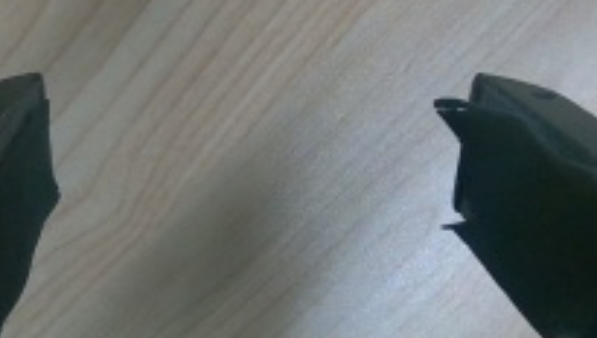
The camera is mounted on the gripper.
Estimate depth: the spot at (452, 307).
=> About 16.9 centimetres from the camera.
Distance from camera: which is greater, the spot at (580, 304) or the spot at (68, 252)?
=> The spot at (68, 252), by depth.
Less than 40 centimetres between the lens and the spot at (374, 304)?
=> yes
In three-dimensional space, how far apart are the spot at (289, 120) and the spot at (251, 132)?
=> The distance is about 1.0 centimetres.
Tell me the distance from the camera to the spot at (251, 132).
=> It's 16.5 centimetres away.
